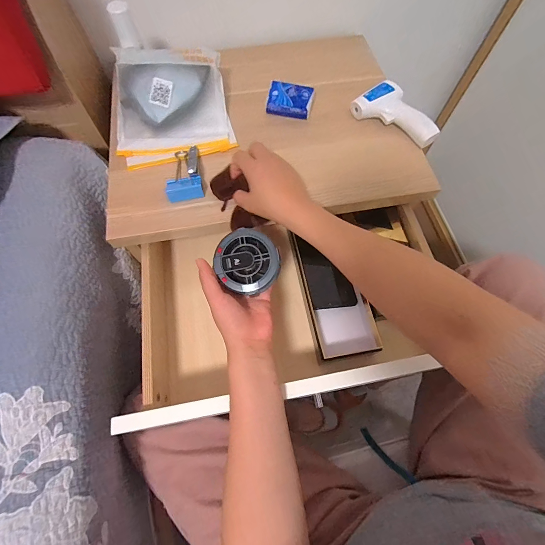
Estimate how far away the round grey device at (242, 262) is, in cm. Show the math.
Edge pixels: (212, 262), (281, 262)
Real span ≈ 8.7 cm
Span in the image = 281 - 212 = 69 px
Focal length ≈ 300 px
Depth = focal length · real span / span in the image = 300 · 8.7 / 69 = 37.8 cm
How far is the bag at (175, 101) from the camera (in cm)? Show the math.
Edge pixels: (116, 139), (236, 140)
Real span ≈ 19.4 cm
Span in the image = √((236 - 116)² + (140 - 139)²) = 120 px
Depth = focal length · real span / span in the image = 300 · 19.4 / 120 = 48.5 cm
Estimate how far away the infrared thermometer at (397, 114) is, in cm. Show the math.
Edge pixels: (359, 96), (439, 132)
Real span ≈ 14.7 cm
Span in the image = √((439 - 359)² + (132 - 96)²) = 88 px
Depth = focal length · real span / span in the image = 300 · 14.7 / 88 = 50.1 cm
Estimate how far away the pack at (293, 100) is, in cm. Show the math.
Edge pixels: (267, 96), (312, 104)
Real span ≈ 7.8 cm
Span in the image = √((312 - 267)² + (104 - 96)²) = 46 px
Depth = focal length · real span / span in the image = 300 · 7.8 / 46 = 50.9 cm
